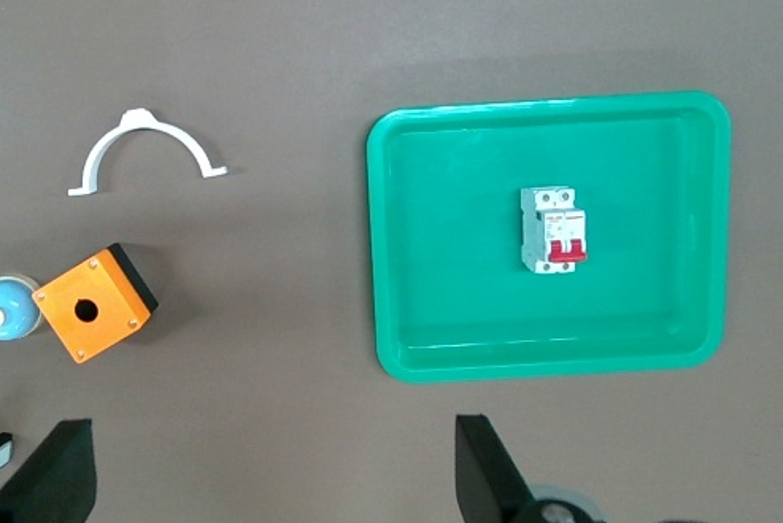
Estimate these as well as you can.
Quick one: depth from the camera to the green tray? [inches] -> 24.2
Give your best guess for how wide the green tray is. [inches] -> 13.0
